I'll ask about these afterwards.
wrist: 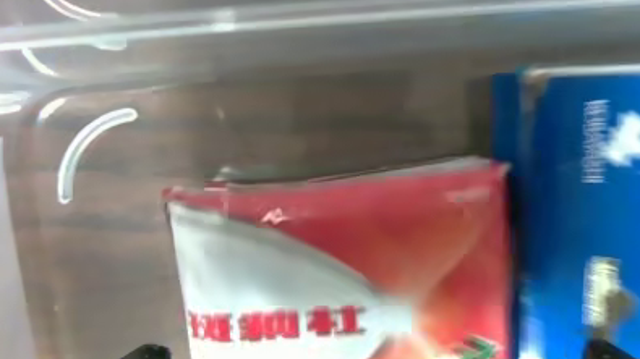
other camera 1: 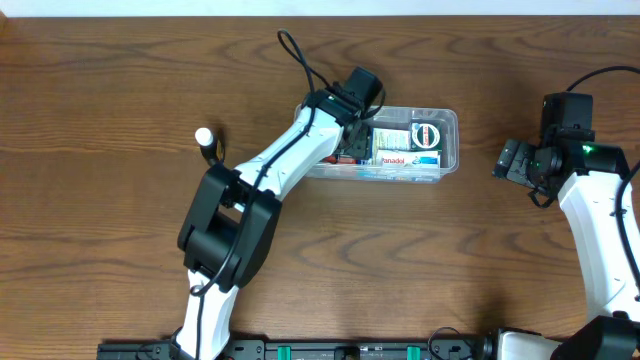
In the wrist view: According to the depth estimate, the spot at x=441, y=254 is 10.0cm from the camera.
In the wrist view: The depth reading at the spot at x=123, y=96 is 14.1cm.
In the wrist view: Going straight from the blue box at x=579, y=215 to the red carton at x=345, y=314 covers 5.1cm.
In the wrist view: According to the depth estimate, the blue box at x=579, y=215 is 10.2cm from the camera.
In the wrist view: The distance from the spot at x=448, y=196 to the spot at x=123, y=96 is 9.0cm.
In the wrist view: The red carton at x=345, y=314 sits 10.2cm from the camera.
